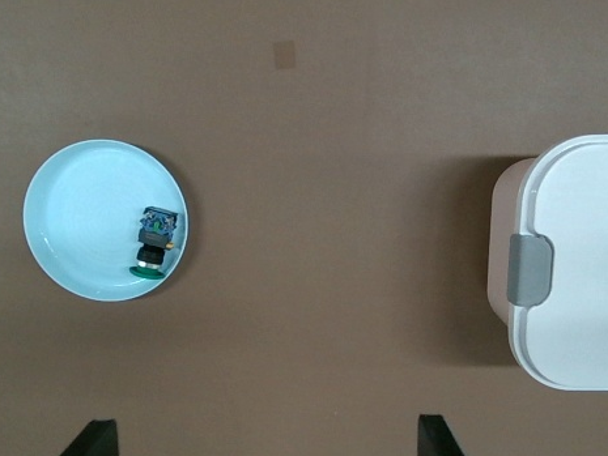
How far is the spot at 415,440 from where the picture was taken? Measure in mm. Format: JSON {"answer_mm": 637}
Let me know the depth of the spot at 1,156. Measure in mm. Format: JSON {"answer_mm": 574}
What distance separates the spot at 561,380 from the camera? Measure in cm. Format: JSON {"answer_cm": 46.7}
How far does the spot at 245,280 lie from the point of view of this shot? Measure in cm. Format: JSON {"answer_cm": 60.2}
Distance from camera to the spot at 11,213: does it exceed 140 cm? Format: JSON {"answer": false}
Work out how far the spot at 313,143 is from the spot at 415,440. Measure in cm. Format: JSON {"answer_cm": 39.4}
